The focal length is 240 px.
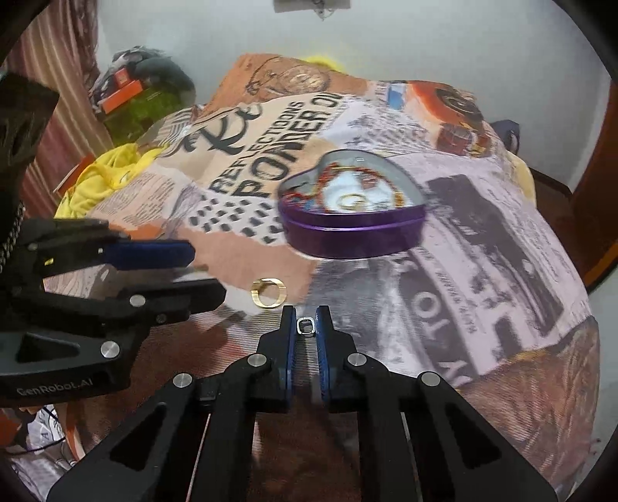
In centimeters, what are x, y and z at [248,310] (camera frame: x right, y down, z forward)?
(-3.2, 3.4, 14.0)

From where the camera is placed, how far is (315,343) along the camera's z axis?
0.115m

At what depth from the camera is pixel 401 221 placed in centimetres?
13.3

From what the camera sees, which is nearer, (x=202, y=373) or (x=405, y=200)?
(x=202, y=373)

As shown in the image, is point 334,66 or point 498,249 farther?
point 334,66

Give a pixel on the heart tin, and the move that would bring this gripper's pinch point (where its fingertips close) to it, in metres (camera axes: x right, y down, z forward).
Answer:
[353,228], offset (0.030, -0.052, 0.007)

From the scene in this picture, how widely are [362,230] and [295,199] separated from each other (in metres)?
0.053

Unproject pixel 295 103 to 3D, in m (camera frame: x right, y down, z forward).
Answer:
(-0.009, -0.233, 0.315)

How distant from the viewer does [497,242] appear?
140 mm

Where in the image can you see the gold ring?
(269,292)

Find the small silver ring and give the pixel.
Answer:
(306, 325)

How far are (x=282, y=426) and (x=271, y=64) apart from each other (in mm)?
727

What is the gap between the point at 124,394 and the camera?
0.091 meters

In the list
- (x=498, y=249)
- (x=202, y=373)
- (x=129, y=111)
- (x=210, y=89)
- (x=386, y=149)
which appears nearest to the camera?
(x=202, y=373)

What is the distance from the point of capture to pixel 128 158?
0.509 metres

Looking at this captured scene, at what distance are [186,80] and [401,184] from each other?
1783 mm

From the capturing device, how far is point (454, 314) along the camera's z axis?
0.112 metres

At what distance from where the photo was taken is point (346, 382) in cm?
7.0

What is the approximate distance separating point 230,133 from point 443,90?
2.033ft

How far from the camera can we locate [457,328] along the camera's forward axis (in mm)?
107
